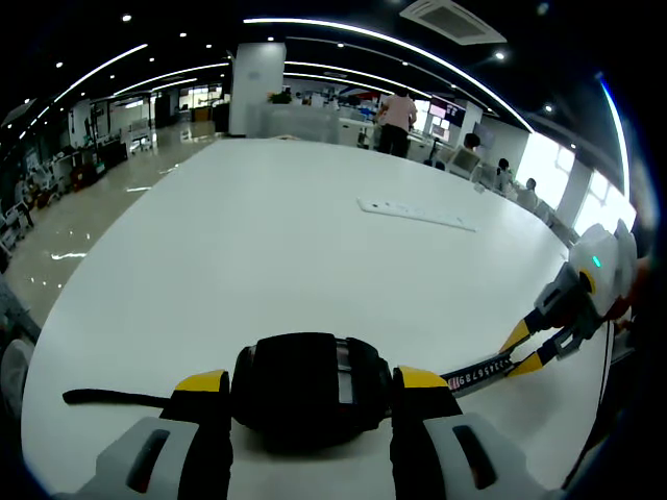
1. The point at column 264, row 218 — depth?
12.3 inches
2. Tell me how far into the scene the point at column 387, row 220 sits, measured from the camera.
14.4 inches
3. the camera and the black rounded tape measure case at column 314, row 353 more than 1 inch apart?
yes
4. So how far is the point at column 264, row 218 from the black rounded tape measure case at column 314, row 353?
10.4 inches
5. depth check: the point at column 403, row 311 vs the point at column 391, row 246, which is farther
the point at column 391, row 246
